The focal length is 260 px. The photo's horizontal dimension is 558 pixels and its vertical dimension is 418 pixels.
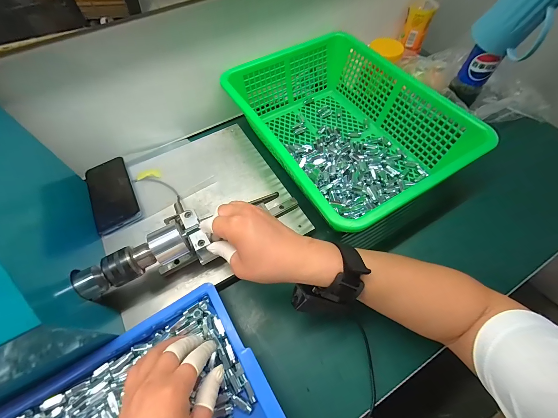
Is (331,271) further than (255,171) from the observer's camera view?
No

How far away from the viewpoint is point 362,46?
0.531 metres

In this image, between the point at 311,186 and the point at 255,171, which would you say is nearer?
the point at 311,186

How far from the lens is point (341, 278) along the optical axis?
277 mm

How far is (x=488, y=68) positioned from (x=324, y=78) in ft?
1.053

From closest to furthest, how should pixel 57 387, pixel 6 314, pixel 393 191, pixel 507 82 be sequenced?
1. pixel 6 314
2. pixel 57 387
3. pixel 393 191
4. pixel 507 82

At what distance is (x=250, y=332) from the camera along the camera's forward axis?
0.364 metres

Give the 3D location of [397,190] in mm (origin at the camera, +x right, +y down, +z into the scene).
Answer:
(215, -34, 465)

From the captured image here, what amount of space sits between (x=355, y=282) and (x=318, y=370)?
0.491 ft

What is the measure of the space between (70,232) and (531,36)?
2.777ft

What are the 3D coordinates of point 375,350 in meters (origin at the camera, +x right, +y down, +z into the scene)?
(0.127, 0.186, 0.335)

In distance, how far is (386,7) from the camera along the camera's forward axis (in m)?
0.685

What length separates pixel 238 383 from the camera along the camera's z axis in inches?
12.77

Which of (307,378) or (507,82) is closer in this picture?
(307,378)

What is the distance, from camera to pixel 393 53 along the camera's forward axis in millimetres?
548

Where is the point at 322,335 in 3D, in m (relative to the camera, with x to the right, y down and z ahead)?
(0.059, 0.174, 0.351)

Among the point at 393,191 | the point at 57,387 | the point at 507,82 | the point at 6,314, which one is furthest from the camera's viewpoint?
the point at 507,82

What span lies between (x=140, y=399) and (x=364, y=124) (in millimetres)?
581

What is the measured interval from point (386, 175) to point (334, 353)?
1.049 feet

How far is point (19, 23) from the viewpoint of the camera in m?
1.372

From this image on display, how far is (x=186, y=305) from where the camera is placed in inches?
14.00

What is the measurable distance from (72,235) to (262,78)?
0.459m

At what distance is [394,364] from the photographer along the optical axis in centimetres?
32.7
